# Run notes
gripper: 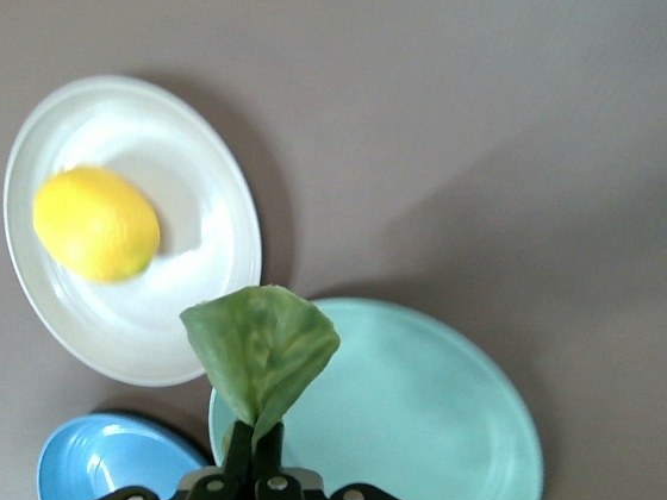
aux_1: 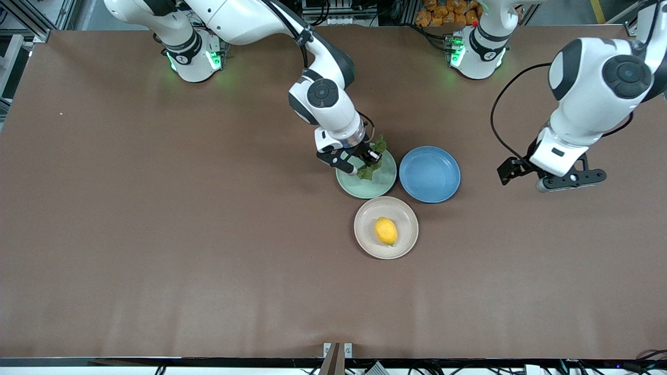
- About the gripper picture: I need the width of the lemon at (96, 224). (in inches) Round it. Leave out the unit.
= 3
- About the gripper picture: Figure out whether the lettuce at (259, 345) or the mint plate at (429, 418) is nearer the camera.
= lettuce
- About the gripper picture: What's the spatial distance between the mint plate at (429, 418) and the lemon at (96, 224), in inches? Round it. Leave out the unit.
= 9
